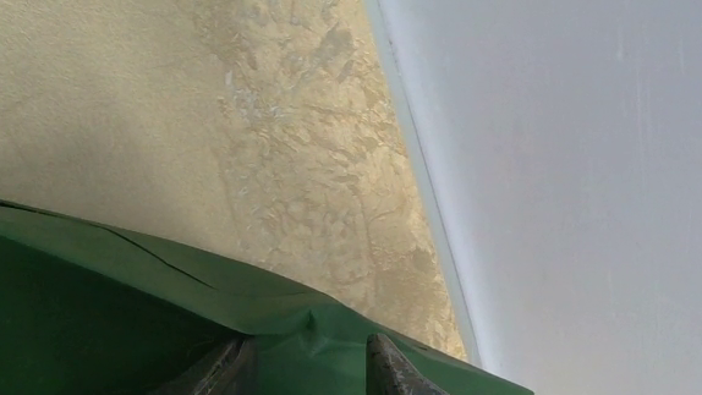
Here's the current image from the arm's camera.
From the lens, the green paper at pixel [37, 312] is about 0.121 metres away.
To be in line with the green paper at pixel [37, 312], the fingertips should slide 0.062 metres to the left.
